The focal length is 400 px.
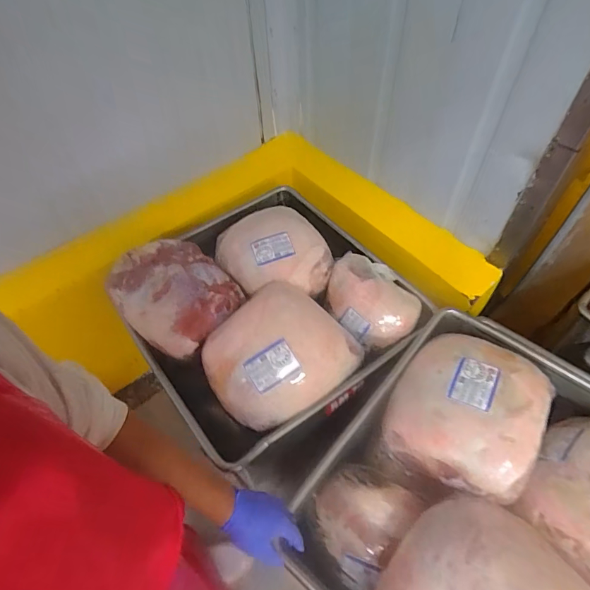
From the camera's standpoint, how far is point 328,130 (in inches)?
63.33

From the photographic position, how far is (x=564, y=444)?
75.9 centimetres

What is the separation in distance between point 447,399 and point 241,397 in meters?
0.416

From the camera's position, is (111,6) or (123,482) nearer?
(123,482)

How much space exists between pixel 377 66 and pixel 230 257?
0.761 metres

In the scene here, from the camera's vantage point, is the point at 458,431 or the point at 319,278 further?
the point at 319,278

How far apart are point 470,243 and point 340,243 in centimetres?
35.1

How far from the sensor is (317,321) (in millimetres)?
856

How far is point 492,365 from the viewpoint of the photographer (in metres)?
0.786

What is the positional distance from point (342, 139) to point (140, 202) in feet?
3.024

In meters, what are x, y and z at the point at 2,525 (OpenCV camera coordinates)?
(-0.112, 0.088, 0.152)

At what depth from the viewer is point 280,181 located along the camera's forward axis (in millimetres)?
1326

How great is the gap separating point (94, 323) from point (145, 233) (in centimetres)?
29.1

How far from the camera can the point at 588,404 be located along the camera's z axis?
83.1cm

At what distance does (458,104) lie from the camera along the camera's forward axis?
1234 mm

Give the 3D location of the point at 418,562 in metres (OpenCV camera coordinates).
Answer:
(0.197, 0.426, 0.631)

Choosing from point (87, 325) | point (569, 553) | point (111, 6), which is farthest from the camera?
point (87, 325)

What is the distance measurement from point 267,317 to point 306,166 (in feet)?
2.208

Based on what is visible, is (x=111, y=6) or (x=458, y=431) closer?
(x=458, y=431)

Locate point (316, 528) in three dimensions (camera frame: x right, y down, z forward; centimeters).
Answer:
(4.3, 46.9, 79.6)

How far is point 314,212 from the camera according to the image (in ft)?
3.837

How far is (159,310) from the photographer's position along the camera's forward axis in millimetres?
907

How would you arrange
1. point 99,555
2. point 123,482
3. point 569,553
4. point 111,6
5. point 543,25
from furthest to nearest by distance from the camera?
point 111,6
point 543,25
point 569,553
point 123,482
point 99,555
